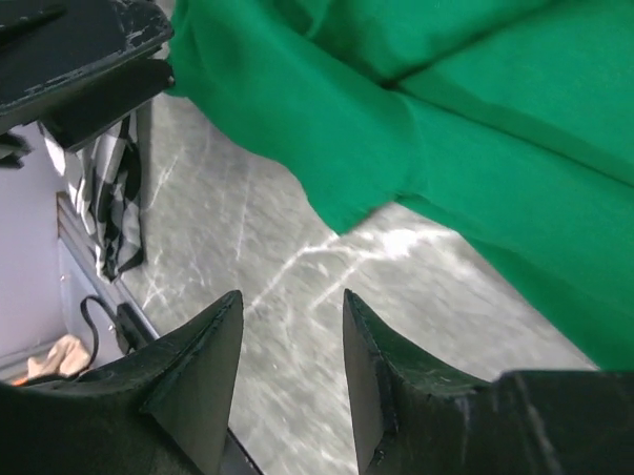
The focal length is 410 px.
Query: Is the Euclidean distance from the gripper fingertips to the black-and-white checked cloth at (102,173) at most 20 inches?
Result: yes
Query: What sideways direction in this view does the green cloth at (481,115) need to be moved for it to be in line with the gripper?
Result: left
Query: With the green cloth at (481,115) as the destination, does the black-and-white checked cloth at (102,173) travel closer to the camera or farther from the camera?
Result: closer
